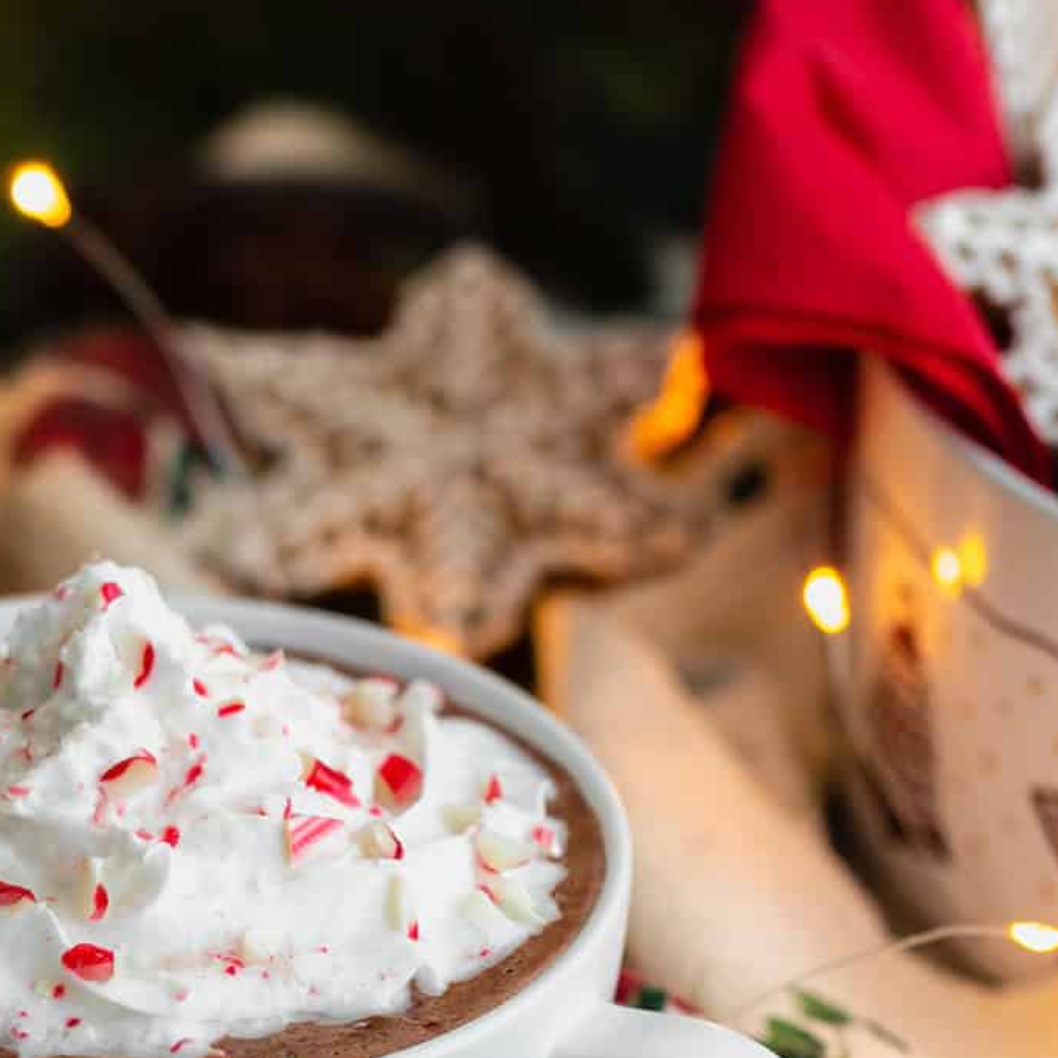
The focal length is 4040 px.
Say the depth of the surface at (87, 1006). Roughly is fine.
41 centimeters
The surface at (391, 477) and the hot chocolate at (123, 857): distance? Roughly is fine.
18 centimeters
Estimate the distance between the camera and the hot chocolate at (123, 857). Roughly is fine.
42 centimeters
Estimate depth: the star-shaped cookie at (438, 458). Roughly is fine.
59 centimeters
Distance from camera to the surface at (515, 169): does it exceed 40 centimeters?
yes
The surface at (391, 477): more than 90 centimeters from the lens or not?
no
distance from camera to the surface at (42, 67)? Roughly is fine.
78 centimeters
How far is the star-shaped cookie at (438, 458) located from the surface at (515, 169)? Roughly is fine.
16 centimeters
